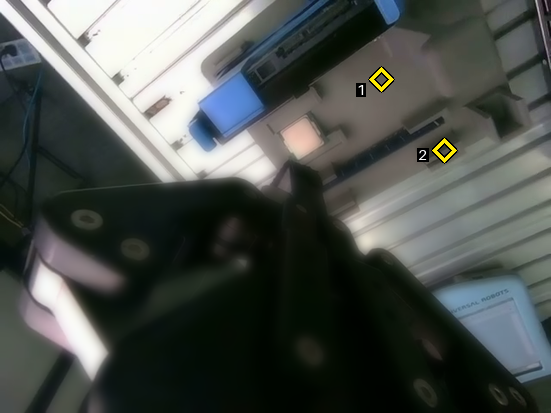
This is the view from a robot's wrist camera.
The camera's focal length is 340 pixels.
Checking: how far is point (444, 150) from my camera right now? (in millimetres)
312 mm.
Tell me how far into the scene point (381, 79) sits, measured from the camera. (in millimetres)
300 mm.
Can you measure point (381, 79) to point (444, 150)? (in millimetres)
87 mm.
